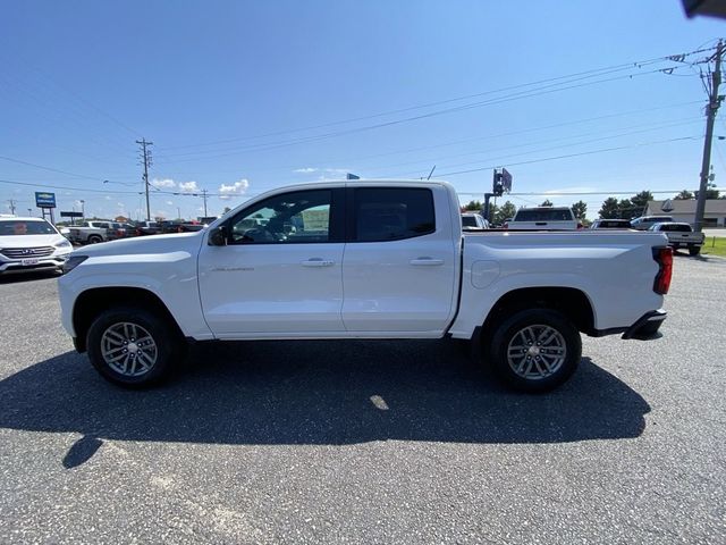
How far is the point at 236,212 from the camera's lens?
3414mm

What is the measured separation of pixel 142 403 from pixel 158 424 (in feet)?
1.50

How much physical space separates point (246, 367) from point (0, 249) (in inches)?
387

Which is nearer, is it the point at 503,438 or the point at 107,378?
the point at 503,438

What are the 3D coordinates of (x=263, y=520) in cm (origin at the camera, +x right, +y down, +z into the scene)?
(-56, 139, 205)

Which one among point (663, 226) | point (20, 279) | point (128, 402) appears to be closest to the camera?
point (128, 402)

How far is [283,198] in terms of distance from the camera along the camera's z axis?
3.52 m

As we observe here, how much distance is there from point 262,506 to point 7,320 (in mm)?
6542

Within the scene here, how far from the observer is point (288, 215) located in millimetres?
3504

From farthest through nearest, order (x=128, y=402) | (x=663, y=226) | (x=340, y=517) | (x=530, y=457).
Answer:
(x=663, y=226) > (x=128, y=402) > (x=530, y=457) > (x=340, y=517)

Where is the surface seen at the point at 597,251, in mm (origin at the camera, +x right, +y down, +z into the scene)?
(2092, -187, 3270)

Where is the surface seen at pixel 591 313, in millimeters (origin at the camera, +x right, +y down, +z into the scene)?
(2125, 385, 3402)

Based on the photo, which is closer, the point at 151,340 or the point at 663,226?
the point at 151,340

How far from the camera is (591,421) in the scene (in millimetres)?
3033

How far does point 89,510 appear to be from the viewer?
211cm

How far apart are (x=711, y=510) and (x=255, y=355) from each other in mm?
4074

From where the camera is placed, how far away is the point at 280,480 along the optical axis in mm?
2367

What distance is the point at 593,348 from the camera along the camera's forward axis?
4.76 m

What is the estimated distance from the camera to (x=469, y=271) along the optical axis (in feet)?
10.9

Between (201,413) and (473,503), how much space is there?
2267mm

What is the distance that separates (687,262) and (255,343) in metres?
18.8

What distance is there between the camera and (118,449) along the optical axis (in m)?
2.68

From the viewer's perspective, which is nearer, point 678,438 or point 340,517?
point 340,517
